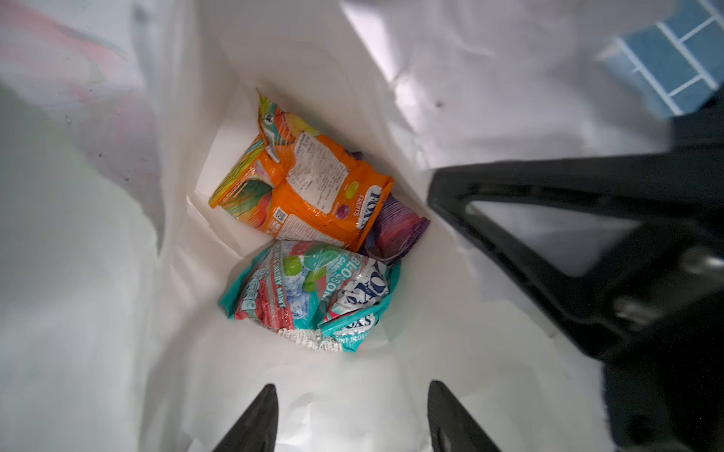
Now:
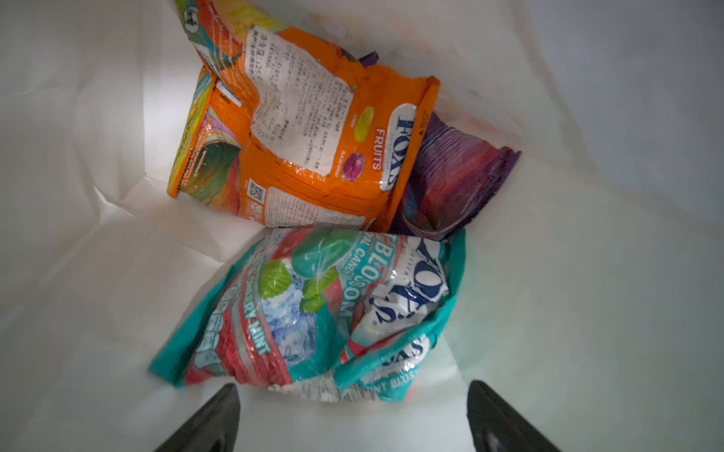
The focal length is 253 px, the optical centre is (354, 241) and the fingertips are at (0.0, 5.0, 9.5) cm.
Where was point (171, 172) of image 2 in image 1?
[215, 191]
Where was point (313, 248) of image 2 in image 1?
[317, 252]
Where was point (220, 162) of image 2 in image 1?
[254, 192]
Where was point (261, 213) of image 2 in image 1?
[277, 229]
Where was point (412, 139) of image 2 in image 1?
[377, 204]
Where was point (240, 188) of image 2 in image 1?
[268, 211]
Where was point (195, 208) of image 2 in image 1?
[225, 218]
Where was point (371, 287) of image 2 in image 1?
[344, 283]
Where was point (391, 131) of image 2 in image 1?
[367, 197]
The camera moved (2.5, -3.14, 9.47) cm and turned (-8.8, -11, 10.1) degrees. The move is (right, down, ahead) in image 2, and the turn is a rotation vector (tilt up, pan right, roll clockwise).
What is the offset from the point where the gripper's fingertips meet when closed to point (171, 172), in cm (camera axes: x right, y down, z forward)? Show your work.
In image 1: (215, 191)
Lens distortion: small
Corrected for the turn = (215, 191) rotated by (8.8, 11, -10.1) degrees = (260, 176)
Shift in x = 260 - 171 = 89 px
Pixels from centre = 260 - 354 = -94 px
Depth = (focal length * move right - pixels from centre * move ahead) / shift = (253 * 2.5 - (-94) * 9.47) / 89 = (632.5 - (-890.18)) / 89 = 1522.68 / 89 = 17.1 cm
Right of the camera ≈ -12.3 cm
Down from the camera ≈ -4.4 cm
From the fingertips = (right, down, depth) - fingertips = (-12.3, -4.4, 17.1) - (0.0, 5.0, 9.5) = (-12.3, -9.4, 7.6) cm
Would closing now pinch that exact spot? no
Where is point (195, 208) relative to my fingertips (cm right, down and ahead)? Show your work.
In image 1: (225, 218)
Lens distortion: small
Corrected for the turn = (225, 218) rotated by (8.8, 11, -10.1) degrees = (274, 199)
Shift in x = 274 - 195 = 79 px
Pixels from centre = 274 - 354 = -80 px
Depth = (focal length * move right - pixels from centre * move ahead) / shift = (253 * 2.5 - (-80) * 9.47) / 79 = (632.5 - (-757.6)) / 79 = 1390.1 / 79 = 17.6 cm
Right of the camera = (x - centre x) * depth / focal length = (195 - 354) * 17.6 / 253 = -11.1 cm
Down from the camera = (y - centre y) * depth / focal length = (208 - 241) * 17.6 / 253 = -2.3 cm
From the fingertips = (right, down, depth) - fingertips = (-11.1, -2.3, 17.6) - (0.0, 5.0, 9.5) = (-11.1, -7.3, 8.1) cm
Would closing now pinch that exact spot? no
